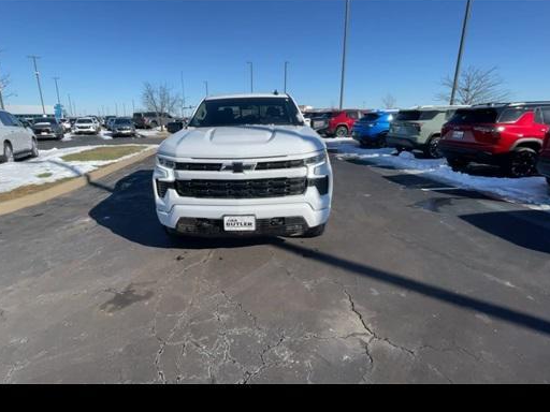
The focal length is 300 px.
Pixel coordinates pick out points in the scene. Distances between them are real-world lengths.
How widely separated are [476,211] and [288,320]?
4.30 m

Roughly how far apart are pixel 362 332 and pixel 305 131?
7.76 ft

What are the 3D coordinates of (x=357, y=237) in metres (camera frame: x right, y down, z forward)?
(1.05, 0.40, 4.03)

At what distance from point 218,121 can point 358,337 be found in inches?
130

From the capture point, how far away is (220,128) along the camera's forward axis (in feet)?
12.5

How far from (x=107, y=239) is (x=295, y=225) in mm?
2622

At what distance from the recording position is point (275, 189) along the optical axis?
9.48 ft

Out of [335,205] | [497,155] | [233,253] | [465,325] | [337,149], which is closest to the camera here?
[465,325]

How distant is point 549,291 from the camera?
292 cm

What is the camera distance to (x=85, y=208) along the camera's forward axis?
5186mm

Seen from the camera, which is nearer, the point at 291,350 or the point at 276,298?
the point at 291,350

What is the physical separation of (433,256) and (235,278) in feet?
7.35

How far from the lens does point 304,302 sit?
2.66 m

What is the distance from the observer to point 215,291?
278 cm

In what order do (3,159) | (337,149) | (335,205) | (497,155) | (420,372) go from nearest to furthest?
(420,372) → (335,205) → (497,155) → (3,159) → (337,149)

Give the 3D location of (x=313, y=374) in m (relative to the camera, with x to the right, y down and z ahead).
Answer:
(0.22, 1.02, 1.89)

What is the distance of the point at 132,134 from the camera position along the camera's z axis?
944 inches

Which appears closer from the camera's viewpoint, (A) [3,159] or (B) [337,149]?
(A) [3,159]

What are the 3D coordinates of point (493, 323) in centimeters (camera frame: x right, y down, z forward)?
(164, 88, 246)

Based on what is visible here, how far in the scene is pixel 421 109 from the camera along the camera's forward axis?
1069cm

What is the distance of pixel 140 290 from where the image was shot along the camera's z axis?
276 centimetres

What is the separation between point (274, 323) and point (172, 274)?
1.26 m

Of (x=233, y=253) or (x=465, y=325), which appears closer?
(x=465, y=325)
